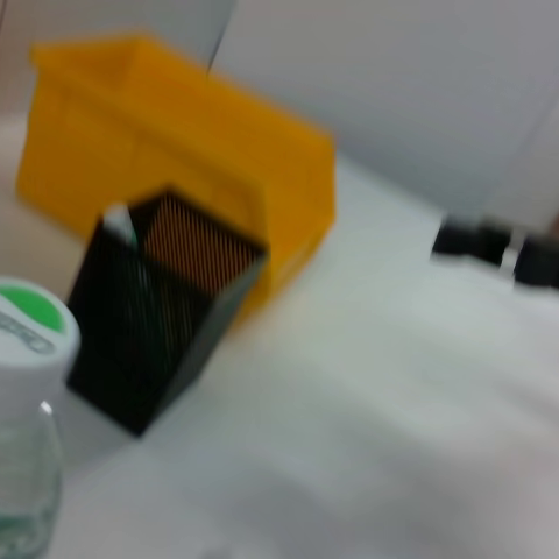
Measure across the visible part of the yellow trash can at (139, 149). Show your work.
Actual span ≈ 23.7 cm
Opposite edges: (37, 93), (315, 246)
Span in the image = √((315 − 37)² + (246 − 93)²) = 317 px
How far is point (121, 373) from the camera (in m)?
0.367
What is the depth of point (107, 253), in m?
0.345
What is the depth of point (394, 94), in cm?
88.7
